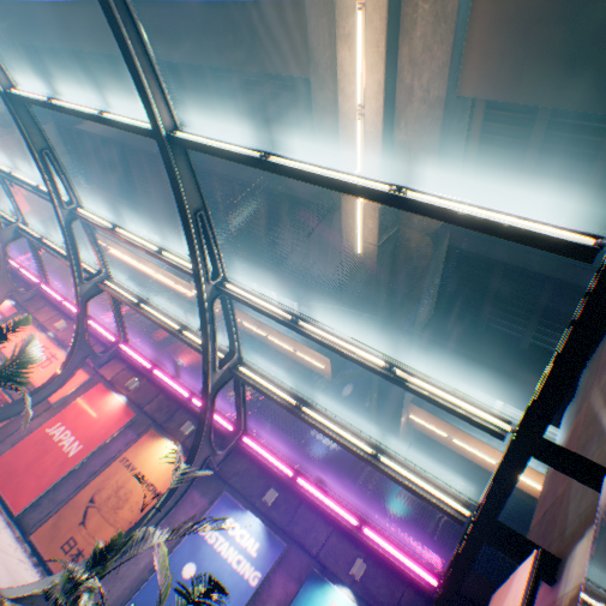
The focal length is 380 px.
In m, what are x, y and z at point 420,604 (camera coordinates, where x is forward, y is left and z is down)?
(10.01, -3.10, 7.82)

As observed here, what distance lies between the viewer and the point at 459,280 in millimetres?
15373

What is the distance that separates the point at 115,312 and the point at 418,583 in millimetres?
13904

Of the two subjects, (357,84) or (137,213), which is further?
(137,213)

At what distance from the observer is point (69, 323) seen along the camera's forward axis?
64.3 feet

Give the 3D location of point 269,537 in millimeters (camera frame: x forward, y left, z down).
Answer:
(11525, 931, 6825)

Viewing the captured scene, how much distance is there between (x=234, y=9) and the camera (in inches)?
508

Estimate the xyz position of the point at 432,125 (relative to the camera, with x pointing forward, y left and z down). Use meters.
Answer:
(10.01, -3.52, -4.81)

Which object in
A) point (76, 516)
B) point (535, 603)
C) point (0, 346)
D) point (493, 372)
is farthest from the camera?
point (0, 346)

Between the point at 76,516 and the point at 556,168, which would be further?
the point at 76,516

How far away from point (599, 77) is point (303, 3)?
27.4 ft

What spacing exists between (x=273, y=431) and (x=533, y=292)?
1088 cm

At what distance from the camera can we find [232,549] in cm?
1142

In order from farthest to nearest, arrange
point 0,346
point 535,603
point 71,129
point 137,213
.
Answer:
point 71,129, point 137,213, point 0,346, point 535,603

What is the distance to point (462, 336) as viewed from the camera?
15.5m

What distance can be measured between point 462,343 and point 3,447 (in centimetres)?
1772

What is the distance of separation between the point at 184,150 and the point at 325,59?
20.0 ft

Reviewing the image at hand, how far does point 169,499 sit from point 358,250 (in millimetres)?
9640

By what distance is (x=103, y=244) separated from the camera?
3597cm

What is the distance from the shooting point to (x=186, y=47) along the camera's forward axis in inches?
605

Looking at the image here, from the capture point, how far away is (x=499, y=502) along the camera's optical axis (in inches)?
240

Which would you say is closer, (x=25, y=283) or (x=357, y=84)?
(x=357, y=84)

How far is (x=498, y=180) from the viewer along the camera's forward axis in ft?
40.1
